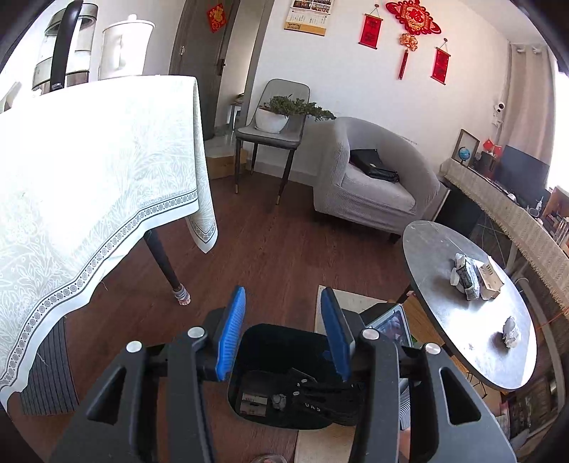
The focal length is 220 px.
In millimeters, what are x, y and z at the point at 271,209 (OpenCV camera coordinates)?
(-69, -170, 1388)

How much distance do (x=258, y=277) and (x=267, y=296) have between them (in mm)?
104

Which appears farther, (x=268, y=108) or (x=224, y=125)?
(x=224, y=125)

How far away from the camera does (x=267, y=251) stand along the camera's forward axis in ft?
3.49

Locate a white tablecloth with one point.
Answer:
(88, 184)

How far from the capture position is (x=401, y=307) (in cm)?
19.7

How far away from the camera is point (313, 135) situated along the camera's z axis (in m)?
1.57

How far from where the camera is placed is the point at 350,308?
0.87m

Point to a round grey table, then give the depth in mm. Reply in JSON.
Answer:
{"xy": [443, 284], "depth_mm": 292}

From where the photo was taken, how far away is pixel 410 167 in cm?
120.6

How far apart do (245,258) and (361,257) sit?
64.1 centimetres

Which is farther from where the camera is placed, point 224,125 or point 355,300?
point 224,125

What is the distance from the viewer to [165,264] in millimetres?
583

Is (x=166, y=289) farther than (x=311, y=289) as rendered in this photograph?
No

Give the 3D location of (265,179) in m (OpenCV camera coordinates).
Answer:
(-0.137, -0.460, 1.745)

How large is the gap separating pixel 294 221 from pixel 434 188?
0.88 m

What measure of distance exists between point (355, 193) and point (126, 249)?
3.594ft

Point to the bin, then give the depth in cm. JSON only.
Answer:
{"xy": [277, 337], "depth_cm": 46.9}

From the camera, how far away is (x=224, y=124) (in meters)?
2.87

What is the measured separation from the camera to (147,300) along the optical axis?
689mm
